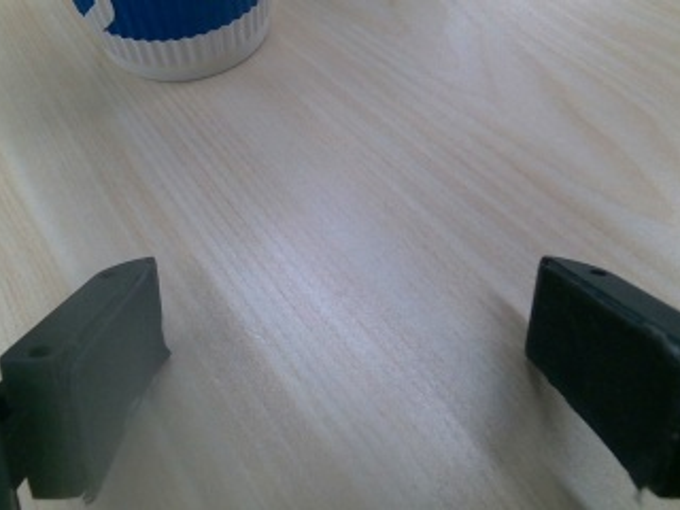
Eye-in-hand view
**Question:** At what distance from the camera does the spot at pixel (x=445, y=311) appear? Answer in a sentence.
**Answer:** The camera is 10.9 cm from the spot at pixel (x=445, y=311).

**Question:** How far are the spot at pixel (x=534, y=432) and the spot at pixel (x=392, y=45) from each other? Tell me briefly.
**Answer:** Looks like 12.0 cm.

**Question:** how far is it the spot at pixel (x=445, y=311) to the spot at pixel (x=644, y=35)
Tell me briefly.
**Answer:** Approximately 12.5 cm.

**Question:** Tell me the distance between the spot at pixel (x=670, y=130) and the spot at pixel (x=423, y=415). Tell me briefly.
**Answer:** Somewhere around 11.2 cm.

